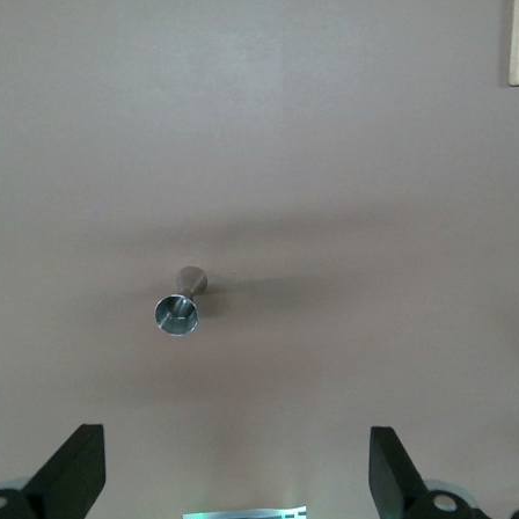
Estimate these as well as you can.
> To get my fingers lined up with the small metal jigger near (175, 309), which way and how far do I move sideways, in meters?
left by 0.091 m
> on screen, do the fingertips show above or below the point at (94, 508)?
above
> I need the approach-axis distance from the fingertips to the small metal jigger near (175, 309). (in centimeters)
about 32.1 cm
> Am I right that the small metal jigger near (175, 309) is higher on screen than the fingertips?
yes
